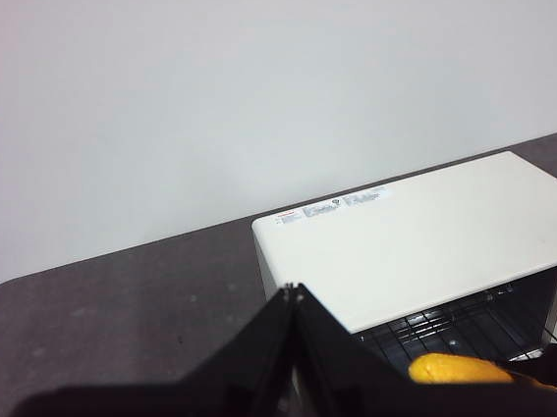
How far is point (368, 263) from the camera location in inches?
17.12

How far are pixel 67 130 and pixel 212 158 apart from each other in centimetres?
24.2

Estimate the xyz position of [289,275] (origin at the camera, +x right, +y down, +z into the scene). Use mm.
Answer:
(11, 67, 444)

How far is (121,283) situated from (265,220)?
394 millimetres

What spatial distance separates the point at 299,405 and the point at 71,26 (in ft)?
2.03

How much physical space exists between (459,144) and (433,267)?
0.64 metres

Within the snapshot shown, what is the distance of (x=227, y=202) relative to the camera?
0.90 m

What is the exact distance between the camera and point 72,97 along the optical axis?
2.354 feet

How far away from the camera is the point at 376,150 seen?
3.023 feet

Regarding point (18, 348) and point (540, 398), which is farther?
point (18, 348)

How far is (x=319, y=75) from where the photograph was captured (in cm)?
80.5

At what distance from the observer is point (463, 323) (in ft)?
1.91

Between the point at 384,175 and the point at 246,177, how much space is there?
30.5 cm

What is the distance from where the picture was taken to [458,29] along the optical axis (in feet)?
2.71

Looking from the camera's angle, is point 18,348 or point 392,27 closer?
point 18,348

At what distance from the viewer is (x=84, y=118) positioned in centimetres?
73.9

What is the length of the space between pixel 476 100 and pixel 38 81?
0.81 metres

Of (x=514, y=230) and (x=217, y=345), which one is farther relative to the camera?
(x=217, y=345)

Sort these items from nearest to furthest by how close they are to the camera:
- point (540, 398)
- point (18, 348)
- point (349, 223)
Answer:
point (540, 398) → point (349, 223) → point (18, 348)

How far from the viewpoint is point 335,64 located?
802 mm

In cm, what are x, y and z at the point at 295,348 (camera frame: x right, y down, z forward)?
(0.4, 3.6, 11.4)

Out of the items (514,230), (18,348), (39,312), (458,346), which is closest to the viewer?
(514,230)

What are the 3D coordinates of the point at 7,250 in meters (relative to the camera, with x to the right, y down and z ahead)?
(-0.483, 0.076, 0.817)
